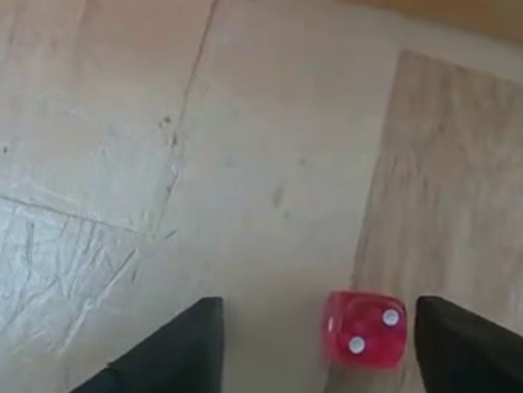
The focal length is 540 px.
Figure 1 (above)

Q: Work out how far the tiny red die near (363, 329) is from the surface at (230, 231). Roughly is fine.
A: Straight line: 34 millimetres.
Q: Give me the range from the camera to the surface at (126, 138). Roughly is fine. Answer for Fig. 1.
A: Around 115 millimetres.
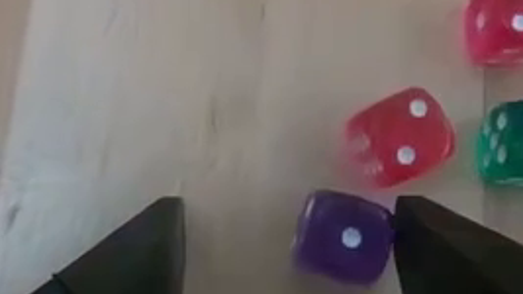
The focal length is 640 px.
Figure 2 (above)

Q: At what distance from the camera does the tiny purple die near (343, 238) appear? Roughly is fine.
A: It's 104 millimetres away.
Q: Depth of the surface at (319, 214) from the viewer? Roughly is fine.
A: The depth is 107 millimetres.
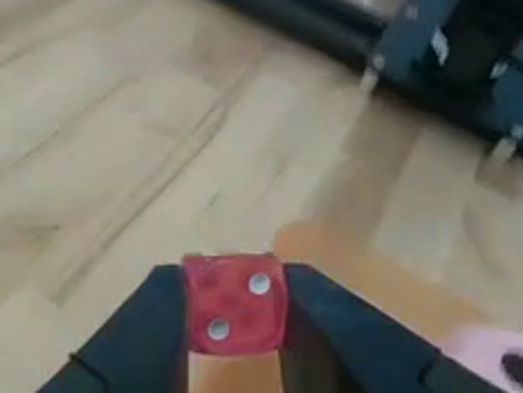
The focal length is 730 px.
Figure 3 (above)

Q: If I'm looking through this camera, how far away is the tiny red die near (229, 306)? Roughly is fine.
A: Around 101 millimetres.
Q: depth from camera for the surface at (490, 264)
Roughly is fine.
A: It's roughly 454 millimetres from the lens.
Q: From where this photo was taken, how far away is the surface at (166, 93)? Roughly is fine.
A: Depth: 472 millimetres.
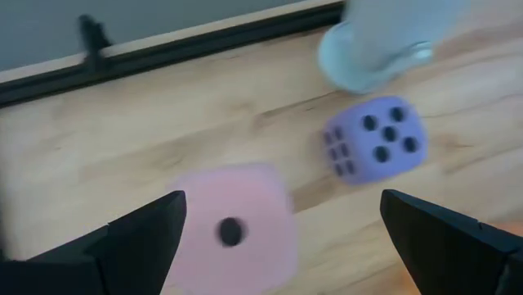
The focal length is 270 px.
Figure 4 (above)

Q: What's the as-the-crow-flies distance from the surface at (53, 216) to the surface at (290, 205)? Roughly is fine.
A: Straight line: 270 millimetres.
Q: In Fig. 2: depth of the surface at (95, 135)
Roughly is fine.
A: Around 113 millimetres.
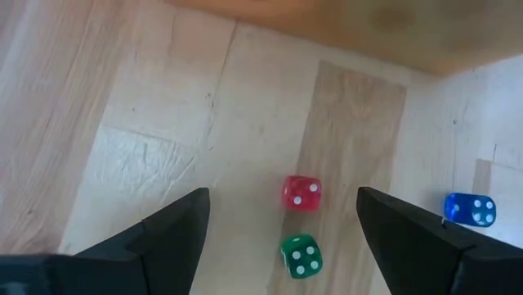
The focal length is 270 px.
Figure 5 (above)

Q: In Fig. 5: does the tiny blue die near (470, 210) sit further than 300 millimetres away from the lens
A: no
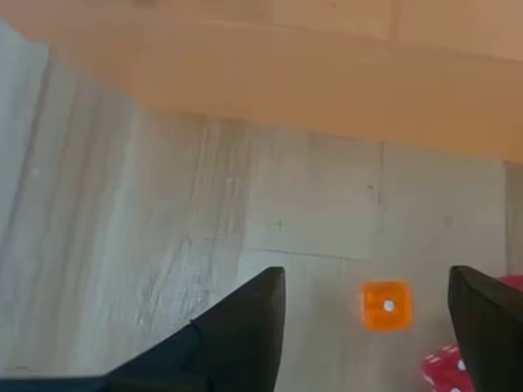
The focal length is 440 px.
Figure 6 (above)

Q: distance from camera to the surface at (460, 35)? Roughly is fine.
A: 152 millimetres, roughly.
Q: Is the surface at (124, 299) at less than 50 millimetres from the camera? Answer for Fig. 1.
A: no
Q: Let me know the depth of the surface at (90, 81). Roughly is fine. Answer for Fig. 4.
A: Looks like 314 millimetres.
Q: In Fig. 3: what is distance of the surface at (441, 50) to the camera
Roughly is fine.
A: Close to 553 millimetres.
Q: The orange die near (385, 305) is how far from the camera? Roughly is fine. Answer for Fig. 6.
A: Estimated at 123 millimetres.
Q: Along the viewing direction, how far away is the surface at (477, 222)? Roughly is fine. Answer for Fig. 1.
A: The depth is 120 millimetres.
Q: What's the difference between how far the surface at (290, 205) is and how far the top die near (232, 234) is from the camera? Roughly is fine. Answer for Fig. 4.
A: Depth difference is 166 millimetres.
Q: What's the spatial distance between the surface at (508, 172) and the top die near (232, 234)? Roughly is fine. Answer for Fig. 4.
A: It comes to 408 millimetres.
